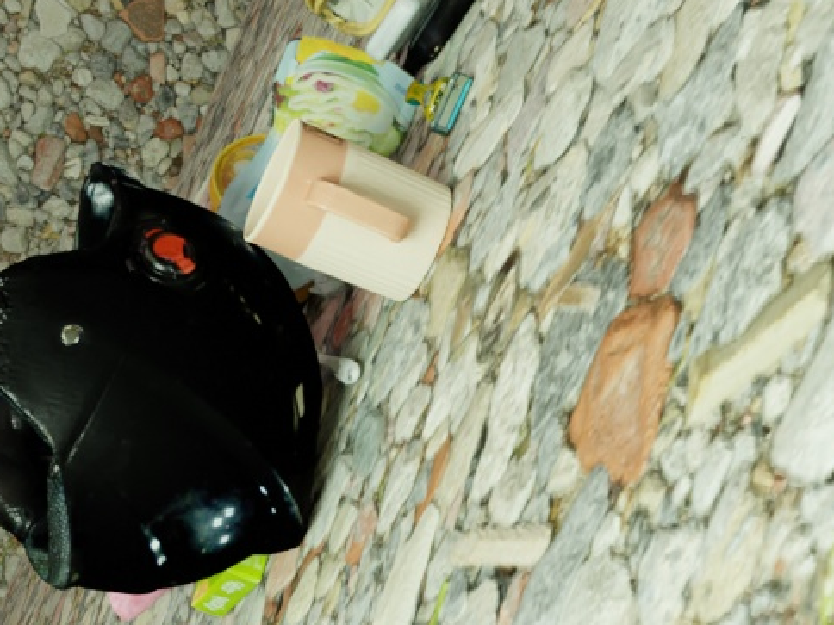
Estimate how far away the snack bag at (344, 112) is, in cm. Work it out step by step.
Edge pixels: (397, 65), (291, 287)
Physical size ≈ 18.1 cm
Size in pixels = √((397 − 291)² + (287 − 65)²) = 246 px
Focal length ≈ 1580 px
Depth = focal length × physical size ÷ size in pixels = 1580 × 18.1 ÷ 246 = 116.3 cm
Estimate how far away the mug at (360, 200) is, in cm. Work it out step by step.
Edge pixels: (261, 178), (439, 253)
Physical size ≈ 11.7 cm
Size in pixels = √((439 − 261)² + (253 − 178)²) = 193 px
Depth = focal length × physical size ÷ size in pixels = 1580 × 11.7 ÷ 193 = 95.8 cm
